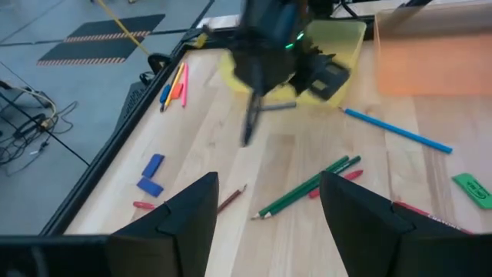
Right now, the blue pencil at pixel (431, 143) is 36.0 cm from the gripper tips.
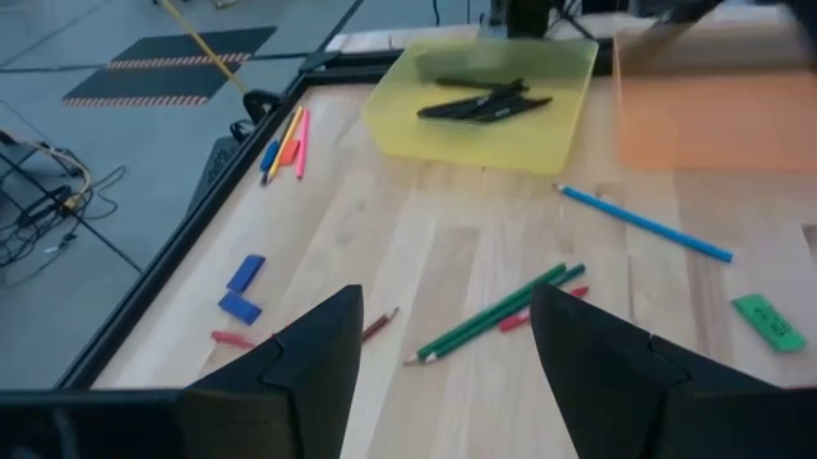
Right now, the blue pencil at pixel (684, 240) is 35.7 cm from the gripper tips.
